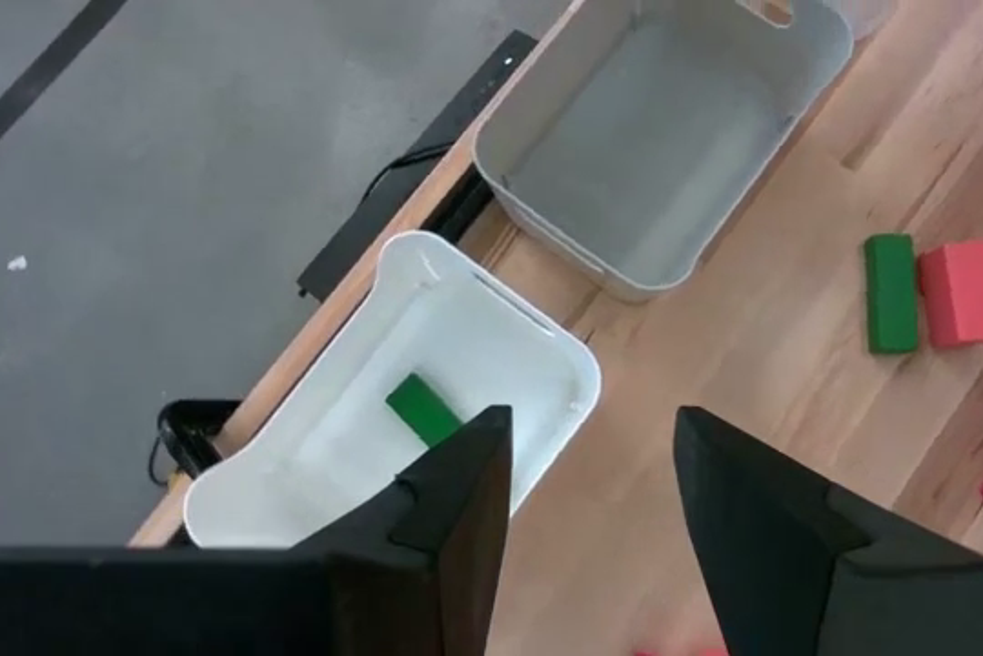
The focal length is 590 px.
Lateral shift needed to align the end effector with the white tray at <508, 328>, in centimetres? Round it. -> Estimate: 4cm left.
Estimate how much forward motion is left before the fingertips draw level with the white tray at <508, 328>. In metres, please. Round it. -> Roughly 0.25m ahead of the tips.
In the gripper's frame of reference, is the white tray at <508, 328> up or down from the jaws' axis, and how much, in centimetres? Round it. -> Move the gripper 7cm down.
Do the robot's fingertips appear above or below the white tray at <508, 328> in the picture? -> The robot's fingertips appear below the white tray at <508, 328> in the picture.
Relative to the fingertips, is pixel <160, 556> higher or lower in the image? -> In the image, pixel <160, 556> appears lower than the fingertips.
